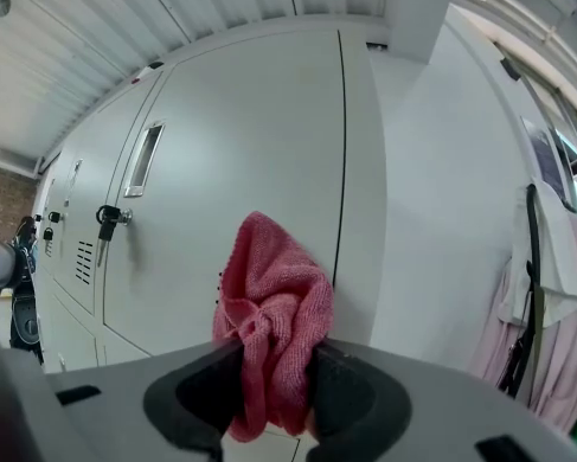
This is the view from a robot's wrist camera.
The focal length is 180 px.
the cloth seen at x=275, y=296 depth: 3.9 inches
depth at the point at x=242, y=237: 4.5 inches
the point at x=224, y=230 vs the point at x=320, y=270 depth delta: 1.4 inches
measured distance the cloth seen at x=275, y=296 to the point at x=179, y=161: 6.5 inches
